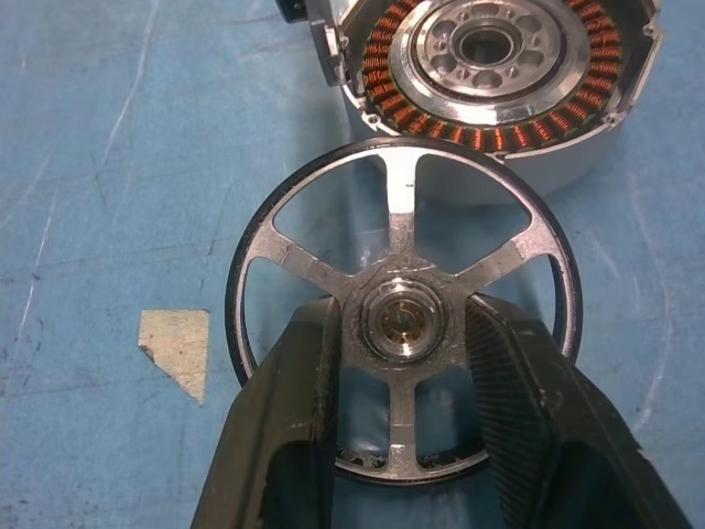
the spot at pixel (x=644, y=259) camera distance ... 13.0 cm
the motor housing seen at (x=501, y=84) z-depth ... 12.5 cm
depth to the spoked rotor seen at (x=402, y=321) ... 10.0 cm
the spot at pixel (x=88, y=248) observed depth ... 15.8 cm
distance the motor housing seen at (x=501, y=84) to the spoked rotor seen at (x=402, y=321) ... 7.7 cm
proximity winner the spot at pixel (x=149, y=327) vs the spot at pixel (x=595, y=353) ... The spot at pixel (x=595, y=353)
